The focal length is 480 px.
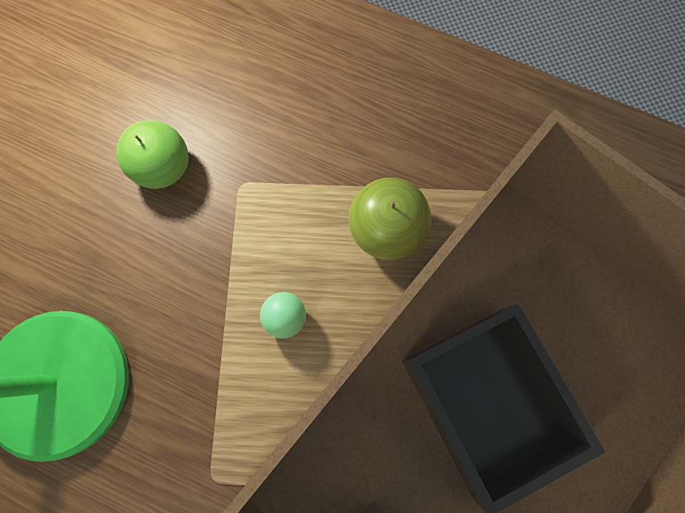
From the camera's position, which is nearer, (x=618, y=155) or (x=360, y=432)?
(x=618, y=155)

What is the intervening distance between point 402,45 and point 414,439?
38.7 centimetres

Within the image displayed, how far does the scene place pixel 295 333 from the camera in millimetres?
409

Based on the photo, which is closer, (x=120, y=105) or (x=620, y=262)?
(x=620, y=262)

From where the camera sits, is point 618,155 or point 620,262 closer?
point 618,155

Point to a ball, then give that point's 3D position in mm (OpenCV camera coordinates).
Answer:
(282, 315), at (-49, 49, 396)

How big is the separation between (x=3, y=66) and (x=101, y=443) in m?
0.398

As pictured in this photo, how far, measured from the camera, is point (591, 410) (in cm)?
41.0

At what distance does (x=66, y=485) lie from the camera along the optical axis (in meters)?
0.408

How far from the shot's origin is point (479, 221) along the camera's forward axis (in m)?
0.449

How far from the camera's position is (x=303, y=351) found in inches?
16.85

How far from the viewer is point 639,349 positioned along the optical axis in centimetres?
42.1

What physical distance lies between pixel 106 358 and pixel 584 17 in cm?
153.5

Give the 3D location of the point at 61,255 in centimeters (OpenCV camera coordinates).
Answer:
(-26.6, -0.1, 45.3)

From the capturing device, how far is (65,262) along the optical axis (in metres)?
0.451

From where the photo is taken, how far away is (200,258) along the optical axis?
0.450m

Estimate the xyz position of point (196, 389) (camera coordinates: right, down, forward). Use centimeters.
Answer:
(-12.9, 11.8, 42.4)

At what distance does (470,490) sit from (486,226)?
0.229 m
